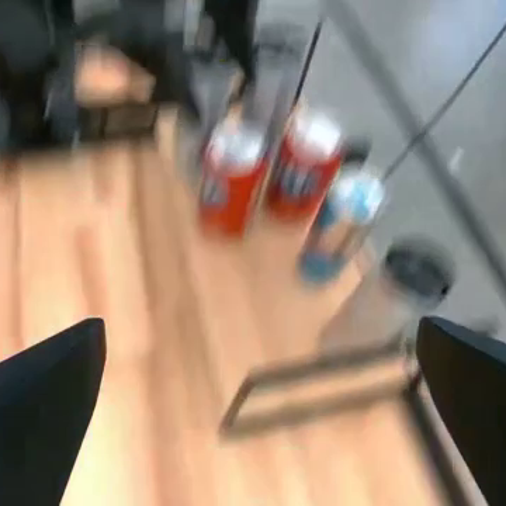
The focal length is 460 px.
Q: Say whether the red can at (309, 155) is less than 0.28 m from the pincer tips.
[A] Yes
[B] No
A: B
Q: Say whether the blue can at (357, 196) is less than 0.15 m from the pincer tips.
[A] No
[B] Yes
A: A
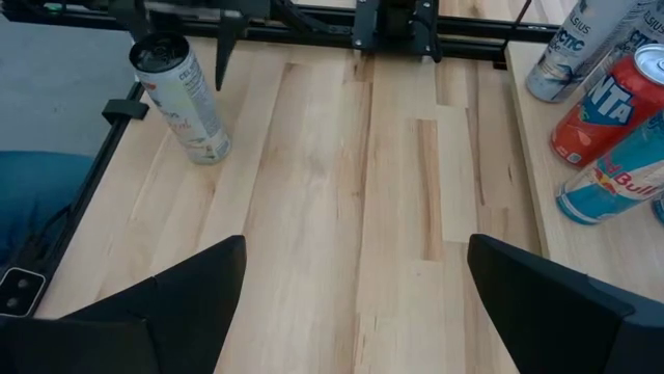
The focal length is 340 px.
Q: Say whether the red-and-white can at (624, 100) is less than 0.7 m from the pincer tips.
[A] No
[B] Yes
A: B
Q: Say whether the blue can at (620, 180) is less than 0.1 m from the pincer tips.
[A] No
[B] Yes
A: A
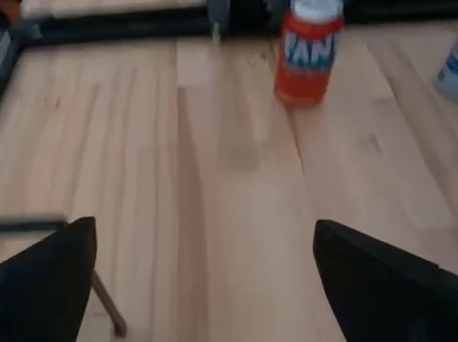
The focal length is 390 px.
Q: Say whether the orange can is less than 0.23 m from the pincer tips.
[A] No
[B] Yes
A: A
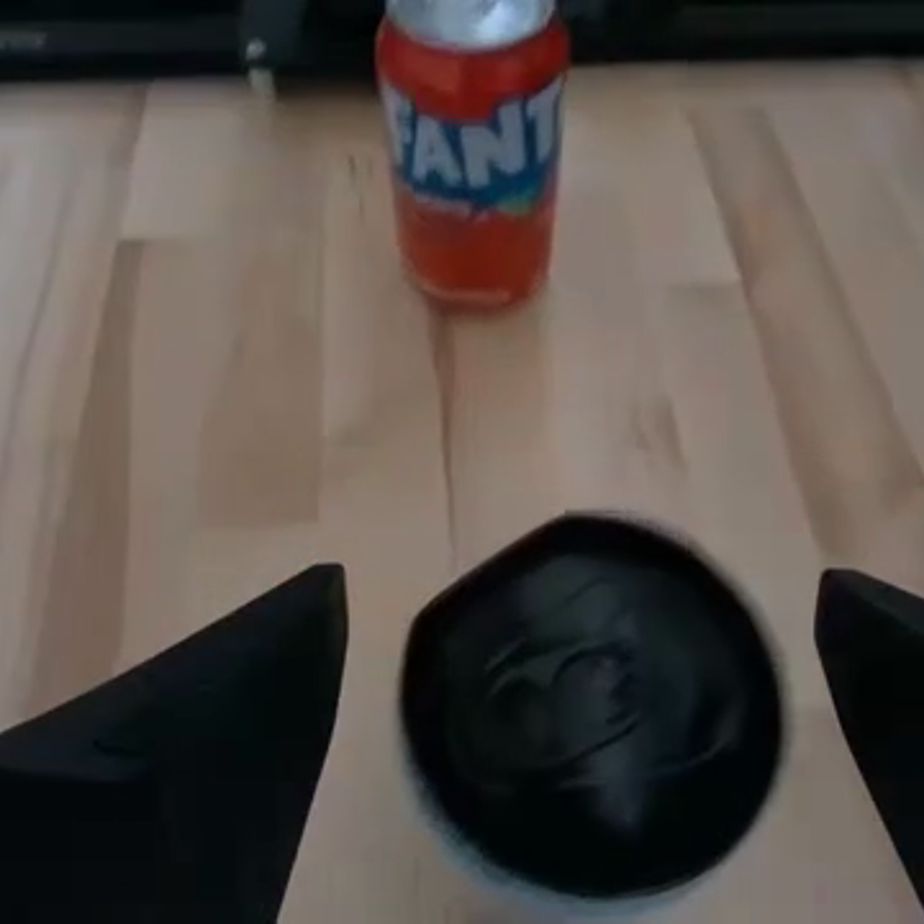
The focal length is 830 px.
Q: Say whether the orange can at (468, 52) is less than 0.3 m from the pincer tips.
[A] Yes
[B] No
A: A
